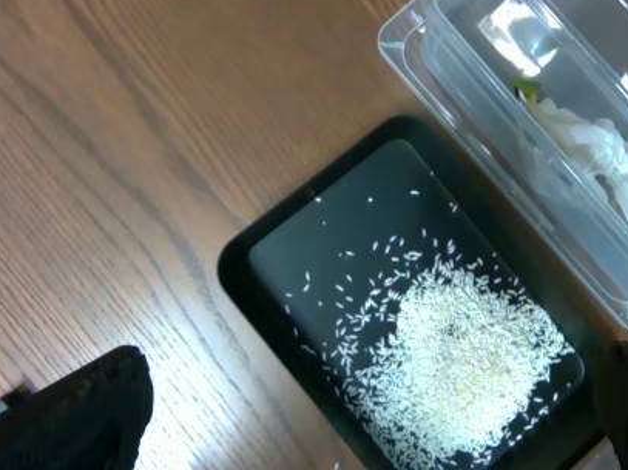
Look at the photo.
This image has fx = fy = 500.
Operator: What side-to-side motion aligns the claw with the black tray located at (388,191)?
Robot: 15 mm to the right.
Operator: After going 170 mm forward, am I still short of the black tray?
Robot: Yes.
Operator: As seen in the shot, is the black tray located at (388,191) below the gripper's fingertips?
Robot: No.
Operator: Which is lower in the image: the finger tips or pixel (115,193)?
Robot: The finger tips.
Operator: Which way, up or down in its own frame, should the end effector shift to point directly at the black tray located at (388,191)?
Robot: Down.
